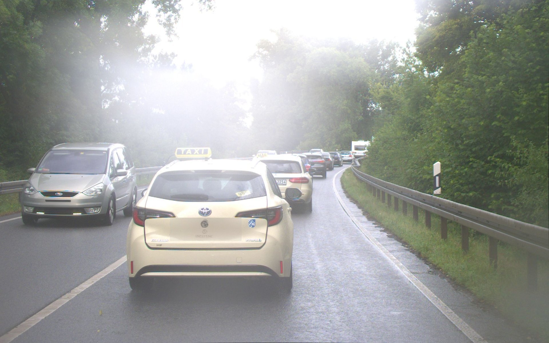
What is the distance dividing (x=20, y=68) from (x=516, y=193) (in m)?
21.4

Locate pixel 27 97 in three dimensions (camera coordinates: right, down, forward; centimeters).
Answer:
(-938, -268, 3746)

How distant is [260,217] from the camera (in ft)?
31.3

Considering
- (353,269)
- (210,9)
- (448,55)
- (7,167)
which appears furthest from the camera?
(210,9)

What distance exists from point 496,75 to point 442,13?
364 inches

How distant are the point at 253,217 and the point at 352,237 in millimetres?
8526

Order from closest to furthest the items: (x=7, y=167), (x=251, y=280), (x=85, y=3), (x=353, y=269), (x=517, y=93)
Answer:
(x=251, y=280) < (x=353, y=269) < (x=517, y=93) < (x=7, y=167) < (x=85, y=3)

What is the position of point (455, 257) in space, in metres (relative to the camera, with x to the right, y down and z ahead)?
(2.56, 1.25, 13.74)

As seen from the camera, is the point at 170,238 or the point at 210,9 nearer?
the point at 170,238

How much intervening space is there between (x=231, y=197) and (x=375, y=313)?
1846 mm

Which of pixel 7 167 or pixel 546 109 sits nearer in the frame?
pixel 546 109

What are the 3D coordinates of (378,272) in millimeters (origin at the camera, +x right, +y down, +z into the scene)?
(1346, 1322, 12466)

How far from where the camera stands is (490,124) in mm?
17772

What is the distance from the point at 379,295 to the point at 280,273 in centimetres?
135

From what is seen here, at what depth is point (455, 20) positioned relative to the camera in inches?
1197

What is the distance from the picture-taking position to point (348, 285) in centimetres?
1141

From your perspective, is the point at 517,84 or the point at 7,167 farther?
the point at 7,167

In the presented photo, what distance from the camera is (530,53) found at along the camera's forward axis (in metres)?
18.1

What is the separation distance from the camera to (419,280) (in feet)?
39.0

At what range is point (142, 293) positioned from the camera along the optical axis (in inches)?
393

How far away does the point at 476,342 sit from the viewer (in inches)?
315

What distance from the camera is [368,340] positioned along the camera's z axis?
8.03 meters

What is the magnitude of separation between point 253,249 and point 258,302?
0.73 m
